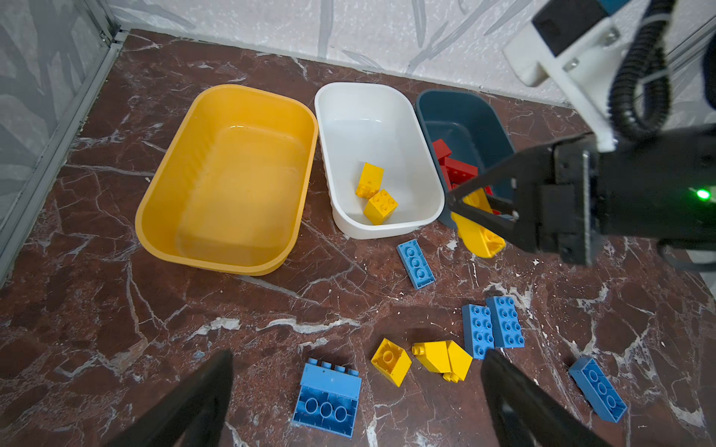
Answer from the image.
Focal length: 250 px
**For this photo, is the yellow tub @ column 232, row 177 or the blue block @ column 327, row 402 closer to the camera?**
blue block

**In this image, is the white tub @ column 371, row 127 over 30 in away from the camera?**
no

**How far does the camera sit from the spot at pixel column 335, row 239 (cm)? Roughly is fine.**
37

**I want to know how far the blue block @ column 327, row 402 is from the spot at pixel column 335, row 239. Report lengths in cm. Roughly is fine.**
18

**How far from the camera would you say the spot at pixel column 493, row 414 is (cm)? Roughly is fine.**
9

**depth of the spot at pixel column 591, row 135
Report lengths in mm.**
147

